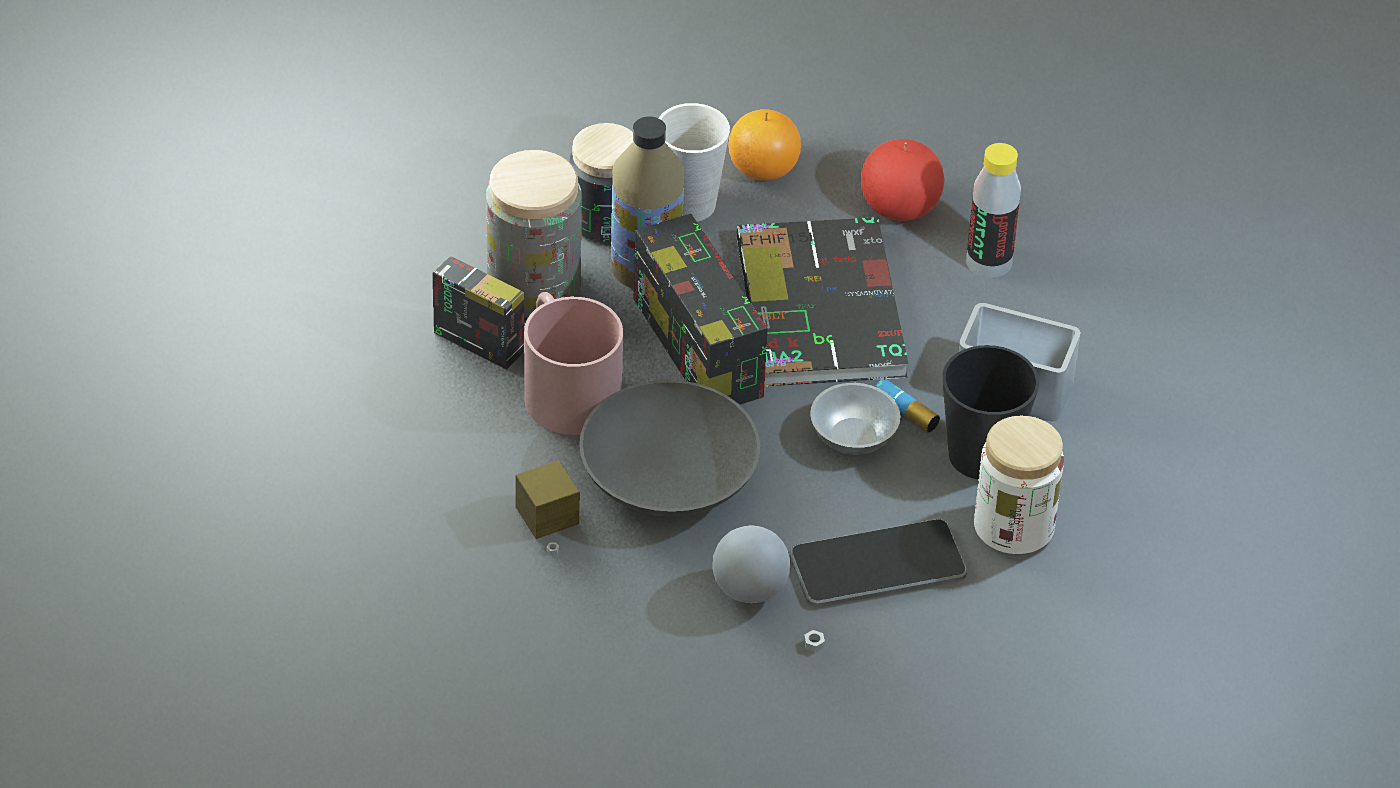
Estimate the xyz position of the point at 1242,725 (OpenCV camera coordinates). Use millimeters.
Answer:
(456, 279, 3371)

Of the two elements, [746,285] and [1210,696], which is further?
[746,285]

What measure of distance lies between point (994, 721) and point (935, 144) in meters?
0.72

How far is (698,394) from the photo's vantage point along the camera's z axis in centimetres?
358.1

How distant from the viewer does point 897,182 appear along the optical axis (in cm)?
373.8

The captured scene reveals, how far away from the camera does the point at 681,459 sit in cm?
356.1

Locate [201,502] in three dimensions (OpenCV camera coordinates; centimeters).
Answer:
(-43.7, 9.5, 351.4)

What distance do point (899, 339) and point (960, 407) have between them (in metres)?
0.18

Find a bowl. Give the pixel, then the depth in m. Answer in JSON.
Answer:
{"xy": [669, 447], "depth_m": 3.570}

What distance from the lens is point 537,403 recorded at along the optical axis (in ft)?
11.72

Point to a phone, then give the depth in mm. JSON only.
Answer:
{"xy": [877, 562], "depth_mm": 3476}

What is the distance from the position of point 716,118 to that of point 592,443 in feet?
1.25

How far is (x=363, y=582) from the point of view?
11.333 feet

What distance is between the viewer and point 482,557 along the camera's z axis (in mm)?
3478

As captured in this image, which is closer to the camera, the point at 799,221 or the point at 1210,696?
the point at 1210,696

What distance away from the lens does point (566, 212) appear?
360.4cm

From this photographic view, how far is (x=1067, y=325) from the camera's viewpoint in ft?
11.84

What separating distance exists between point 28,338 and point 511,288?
0.45m
